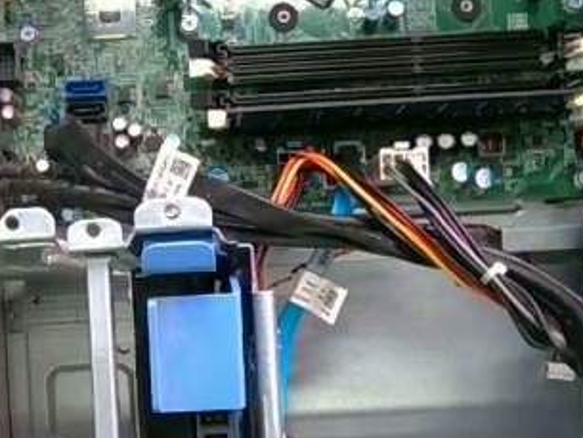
Which one's further back, the disk at (194, 404) or the surface at (398, 201)?
The surface at (398, 201).
What's the depth of the surface at (188, 427) in this frame, in meters?
Roughly 0.168 meters.
Give me the range from the camera to the surface at (362, 203). [meters]
Roughly 0.271 meters.
